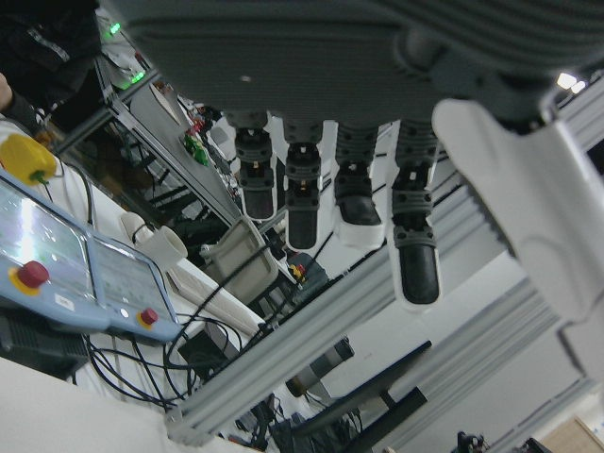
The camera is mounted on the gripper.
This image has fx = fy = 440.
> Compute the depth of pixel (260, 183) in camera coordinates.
Its depth is about 24.1 cm.
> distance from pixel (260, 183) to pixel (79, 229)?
Just about 53.6 cm.
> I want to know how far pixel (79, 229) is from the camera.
Roughly 67.1 cm from the viewpoint.
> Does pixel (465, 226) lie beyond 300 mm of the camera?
Yep.
